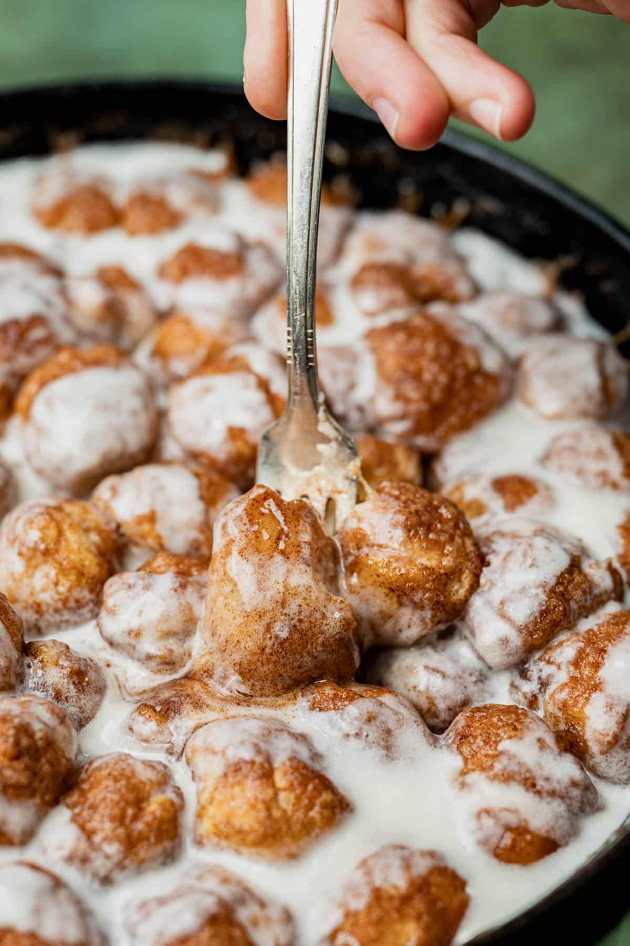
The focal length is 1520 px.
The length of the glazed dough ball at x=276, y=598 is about 4.8 cm.
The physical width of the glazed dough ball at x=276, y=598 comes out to 3.1 cm.
